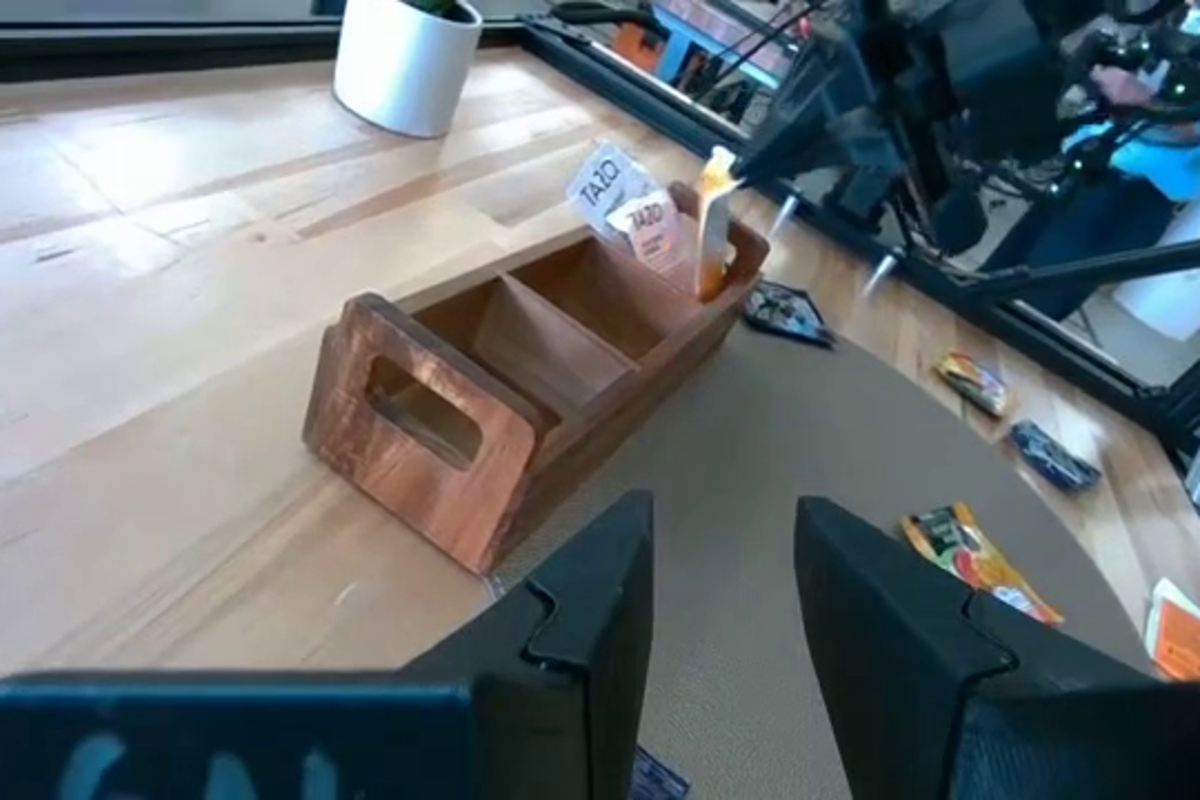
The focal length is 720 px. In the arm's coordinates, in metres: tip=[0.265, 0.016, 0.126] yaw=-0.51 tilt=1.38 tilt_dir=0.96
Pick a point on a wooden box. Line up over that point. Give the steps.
Wooden box: at (487, 381)
Going straight down, the gripper lands: below the image
Error right in the image ≈ -0.044 m
Error up in the image ≈ 0.092 m
Image right, in the arm's axes = (cos(yaw), sin(yaw)) = (cos(-0.51), sin(-0.51)) = (0.873, -0.488)
Image up, in the arm's axes = (-sin(yaw), cos(yaw)) = (0.488, 0.873)
Move = error right * image right + error up * image up = -0.044 * (0.873, -0.488) + 0.092 * (0.488, 0.873) = (0.006, 0.102) m
Target = tip + move = (0.265, 0.016) + (0.006, 0.102) = (0.271, 0.118) m
Length of the move = sqrt(0.006^2 + 0.102^2) = 0.102 m
Lined up already (within 0.02 m)? 0.102 >= 0.02, so no
